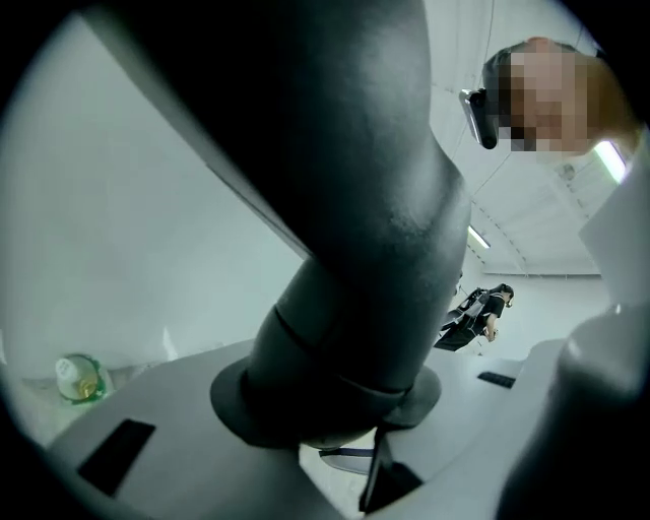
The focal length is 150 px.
> Depth of pixel (447,152) from the viewer?
Estimated at 215 cm.
